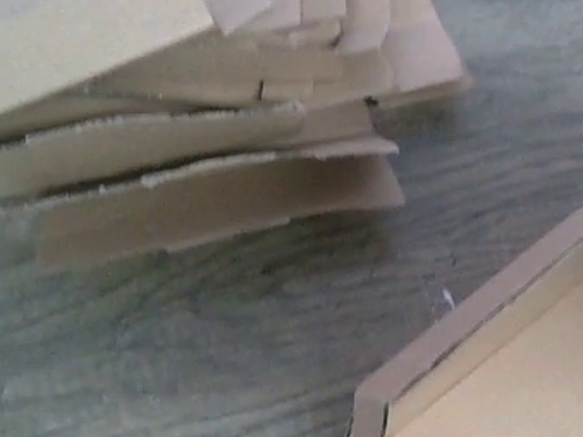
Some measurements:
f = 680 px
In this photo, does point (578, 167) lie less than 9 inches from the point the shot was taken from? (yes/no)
no

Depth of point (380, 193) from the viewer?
roughly 13.4 inches

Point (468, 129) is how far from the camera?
roughly 15.2 inches

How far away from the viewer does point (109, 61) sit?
roughly 12.2 inches

